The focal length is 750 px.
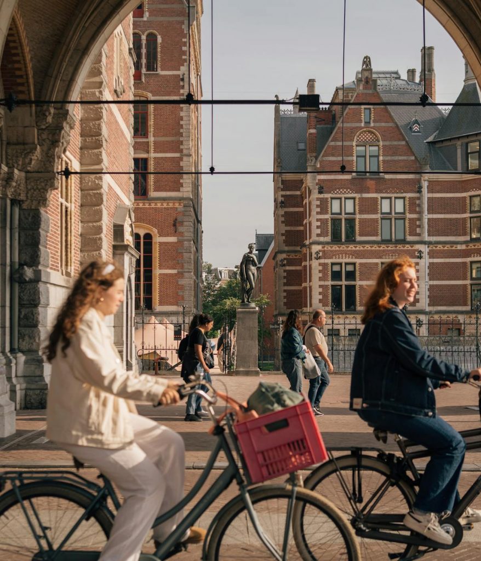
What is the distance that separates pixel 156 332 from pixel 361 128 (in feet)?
52.7

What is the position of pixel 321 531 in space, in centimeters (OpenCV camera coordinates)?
(37, 113, 338)

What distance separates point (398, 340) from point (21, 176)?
9.29 meters

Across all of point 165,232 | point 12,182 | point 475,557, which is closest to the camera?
point 475,557

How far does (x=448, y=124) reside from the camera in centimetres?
3759

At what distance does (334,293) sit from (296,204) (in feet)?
27.2

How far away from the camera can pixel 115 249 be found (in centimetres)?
1792

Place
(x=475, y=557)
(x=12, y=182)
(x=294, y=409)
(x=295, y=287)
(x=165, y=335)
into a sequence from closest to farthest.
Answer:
(x=294, y=409)
(x=475, y=557)
(x=12, y=182)
(x=165, y=335)
(x=295, y=287)

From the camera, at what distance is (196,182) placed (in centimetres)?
4322

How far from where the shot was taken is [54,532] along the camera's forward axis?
10.7 feet

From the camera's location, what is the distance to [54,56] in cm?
1138

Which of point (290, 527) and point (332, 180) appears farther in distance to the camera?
point (332, 180)

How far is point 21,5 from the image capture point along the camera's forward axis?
10.9m

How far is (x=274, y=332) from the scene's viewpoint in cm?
3784

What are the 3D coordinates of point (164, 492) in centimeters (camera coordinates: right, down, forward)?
(-33, 92, 324)

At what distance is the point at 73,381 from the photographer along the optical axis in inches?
123

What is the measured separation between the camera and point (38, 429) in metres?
9.73

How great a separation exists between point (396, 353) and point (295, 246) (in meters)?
39.0

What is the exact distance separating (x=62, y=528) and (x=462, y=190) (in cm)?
3529

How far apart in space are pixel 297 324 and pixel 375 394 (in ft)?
24.0

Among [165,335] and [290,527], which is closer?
[290,527]

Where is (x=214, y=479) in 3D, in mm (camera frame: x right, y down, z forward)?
(-228, 1737, 6551)

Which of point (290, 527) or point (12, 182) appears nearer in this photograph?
point (290, 527)
